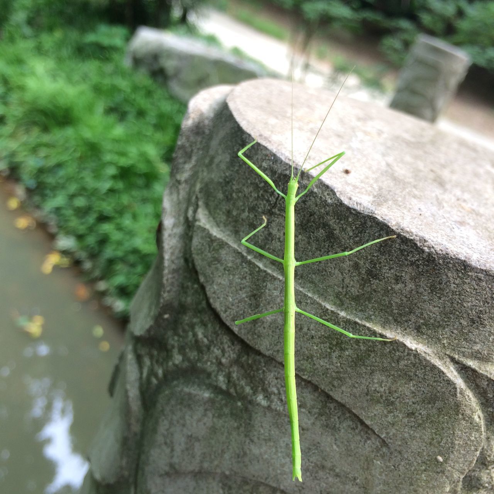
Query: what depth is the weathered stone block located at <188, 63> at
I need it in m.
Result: 1.941 meters
